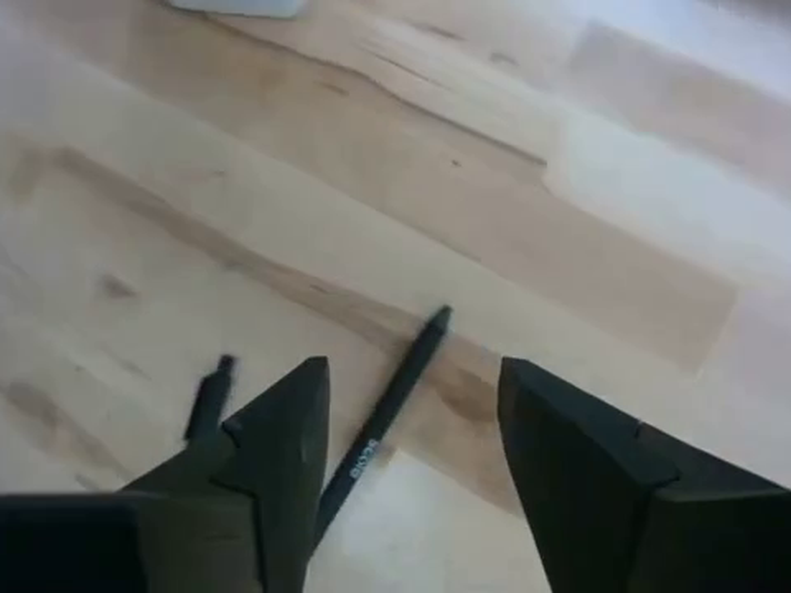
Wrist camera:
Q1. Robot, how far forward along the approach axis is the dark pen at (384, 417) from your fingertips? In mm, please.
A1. 103 mm

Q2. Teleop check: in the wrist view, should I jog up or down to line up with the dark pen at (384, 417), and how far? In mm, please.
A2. Down: 77 mm

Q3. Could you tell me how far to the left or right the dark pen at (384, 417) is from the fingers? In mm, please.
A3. Left: 6 mm

